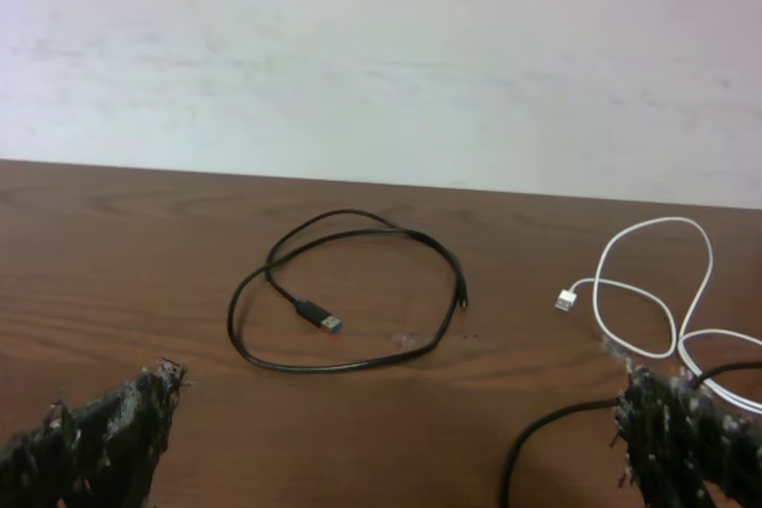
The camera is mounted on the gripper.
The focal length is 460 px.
The gap from the gripper tips to the small plug at (567, 297) is around 0.360 m.
